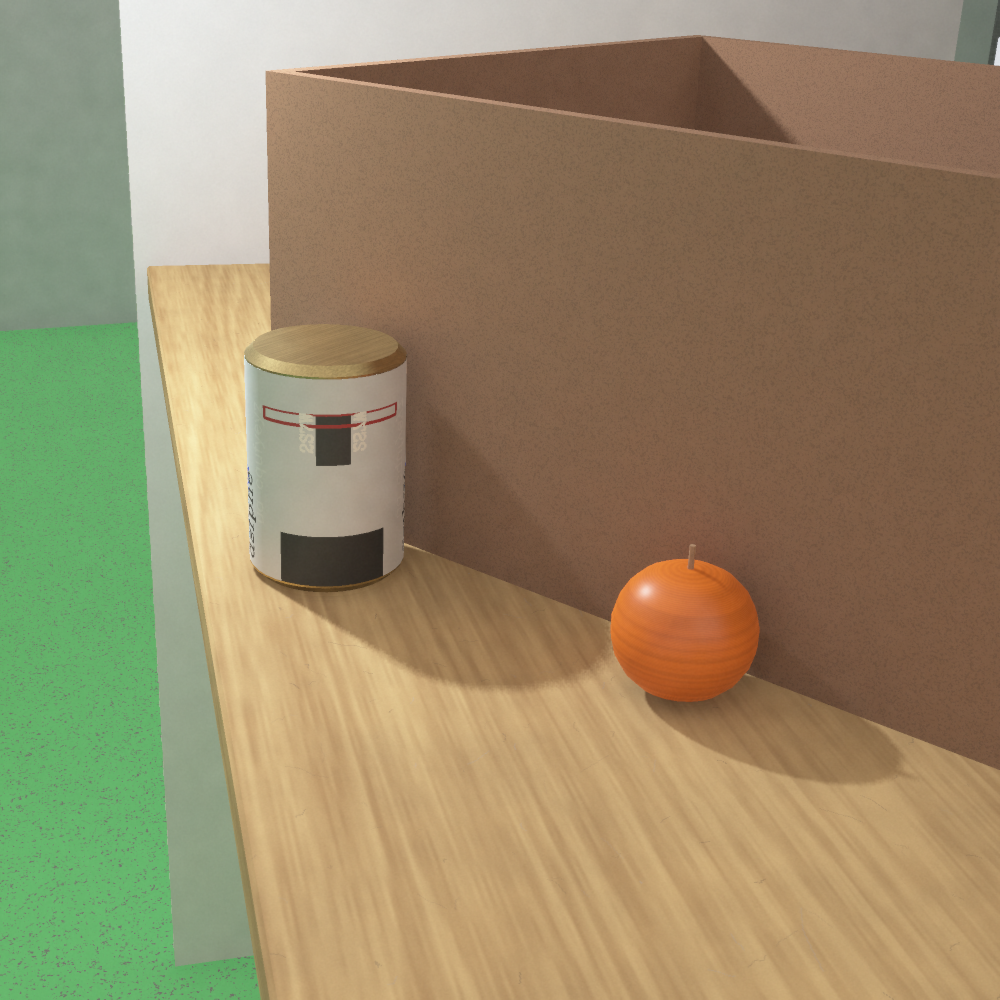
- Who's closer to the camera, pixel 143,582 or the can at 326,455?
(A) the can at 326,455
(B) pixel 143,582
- (A) the can at 326,455
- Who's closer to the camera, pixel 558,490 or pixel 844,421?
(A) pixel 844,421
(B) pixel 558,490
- (A) pixel 844,421
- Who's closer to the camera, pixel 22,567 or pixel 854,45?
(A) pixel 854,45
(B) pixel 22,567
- (A) pixel 854,45
